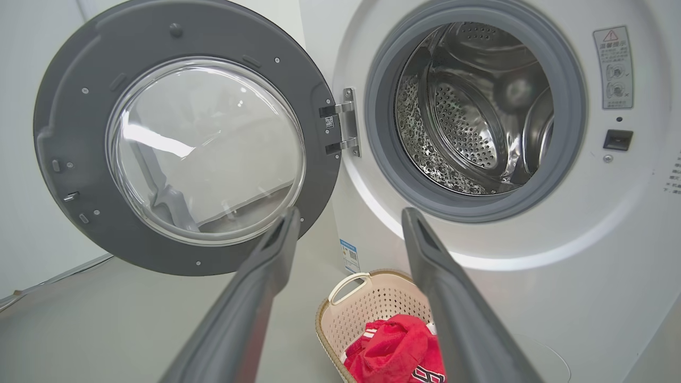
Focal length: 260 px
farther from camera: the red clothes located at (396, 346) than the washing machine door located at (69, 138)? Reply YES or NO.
YES

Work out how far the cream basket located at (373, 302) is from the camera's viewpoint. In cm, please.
61.3 centimeters

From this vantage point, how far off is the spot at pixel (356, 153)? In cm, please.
56.9 centimeters

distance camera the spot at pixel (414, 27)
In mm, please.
376 millimeters

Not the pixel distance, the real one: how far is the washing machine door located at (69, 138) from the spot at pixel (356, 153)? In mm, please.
468 millimeters

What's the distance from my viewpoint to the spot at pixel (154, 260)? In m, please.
0.446 meters

